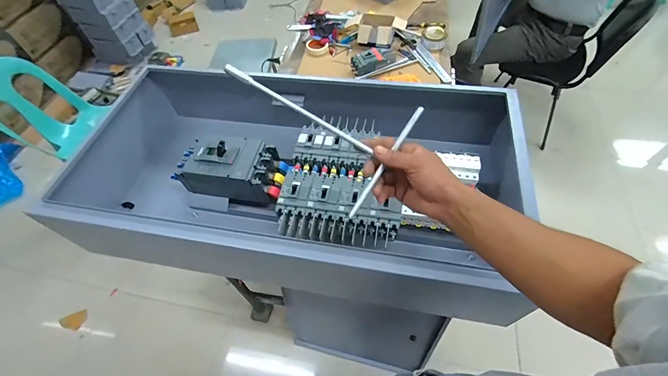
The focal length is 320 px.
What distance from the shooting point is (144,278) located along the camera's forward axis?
1583 millimetres

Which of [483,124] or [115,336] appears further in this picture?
[115,336]

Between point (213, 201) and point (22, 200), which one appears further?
point (22, 200)

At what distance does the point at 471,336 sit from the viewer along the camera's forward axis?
4.619ft

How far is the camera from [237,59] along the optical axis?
6.218ft

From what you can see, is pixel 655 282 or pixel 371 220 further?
pixel 371 220

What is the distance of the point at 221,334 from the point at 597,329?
2.106m

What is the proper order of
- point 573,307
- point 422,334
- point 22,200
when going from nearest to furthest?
point 573,307 → point 422,334 → point 22,200

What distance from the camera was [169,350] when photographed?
1912 mm

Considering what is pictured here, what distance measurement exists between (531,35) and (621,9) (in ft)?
1.441

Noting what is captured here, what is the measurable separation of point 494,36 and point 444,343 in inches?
64.59

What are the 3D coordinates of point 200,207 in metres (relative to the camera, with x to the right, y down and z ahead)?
(-0.398, 0.058, 0.966)

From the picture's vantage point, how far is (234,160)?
0.876 meters

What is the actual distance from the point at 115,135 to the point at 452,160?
1019mm

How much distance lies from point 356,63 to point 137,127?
819mm

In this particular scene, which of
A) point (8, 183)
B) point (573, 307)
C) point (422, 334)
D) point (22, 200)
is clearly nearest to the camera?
point (573, 307)

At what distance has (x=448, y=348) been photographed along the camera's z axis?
1422 millimetres

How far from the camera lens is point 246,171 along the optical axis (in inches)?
33.92

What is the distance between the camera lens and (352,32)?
4.760 ft

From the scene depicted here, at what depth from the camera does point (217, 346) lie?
6.571 feet

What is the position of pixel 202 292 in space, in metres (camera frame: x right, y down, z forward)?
(-0.586, 0.467, 1.446)

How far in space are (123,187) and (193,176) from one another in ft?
0.941

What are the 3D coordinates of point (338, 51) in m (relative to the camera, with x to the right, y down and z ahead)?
(0.020, -0.594, 1.411)
